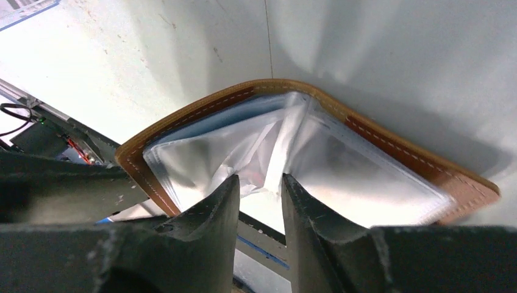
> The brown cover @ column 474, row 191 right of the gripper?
yes
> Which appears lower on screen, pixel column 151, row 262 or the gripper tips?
pixel column 151, row 262
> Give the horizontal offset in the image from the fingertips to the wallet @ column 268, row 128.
right 0.4 cm
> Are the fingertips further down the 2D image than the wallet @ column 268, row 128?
yes
